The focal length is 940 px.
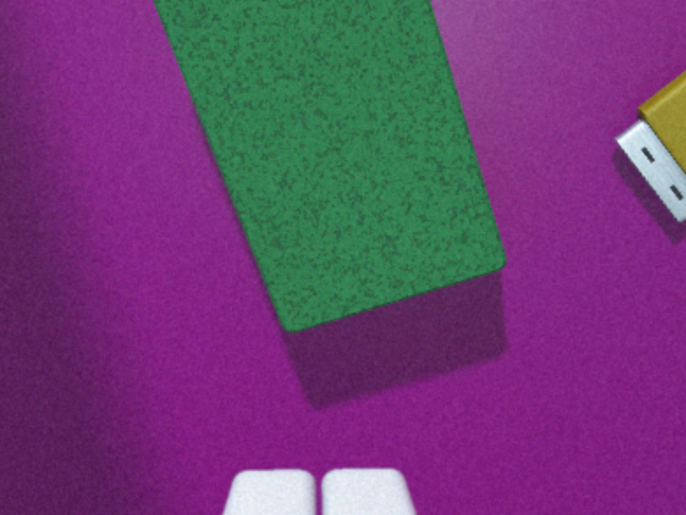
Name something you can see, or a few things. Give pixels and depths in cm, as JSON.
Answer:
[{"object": "sponge", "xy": [333, 113], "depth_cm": 24.0}]

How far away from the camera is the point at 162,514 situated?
31.0 cm

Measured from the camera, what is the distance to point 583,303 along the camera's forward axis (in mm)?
280

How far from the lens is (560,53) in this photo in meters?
0.259

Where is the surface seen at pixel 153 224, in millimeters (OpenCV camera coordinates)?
(-56, -10, 279)

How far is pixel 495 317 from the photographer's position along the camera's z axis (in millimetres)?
283

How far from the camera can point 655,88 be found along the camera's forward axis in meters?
0.260

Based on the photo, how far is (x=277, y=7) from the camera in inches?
9.15

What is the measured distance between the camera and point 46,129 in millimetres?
271

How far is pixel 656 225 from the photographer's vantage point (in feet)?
0.892

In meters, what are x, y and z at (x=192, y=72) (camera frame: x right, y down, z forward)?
(-0.038, -0.046, 0.238)
